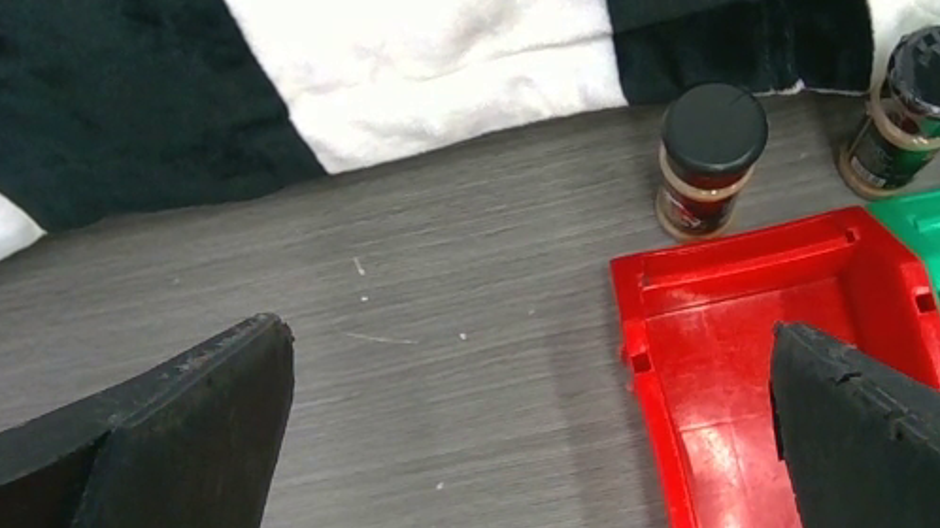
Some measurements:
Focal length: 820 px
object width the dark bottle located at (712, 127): 36 millimetres
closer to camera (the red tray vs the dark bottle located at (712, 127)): the dark bottle
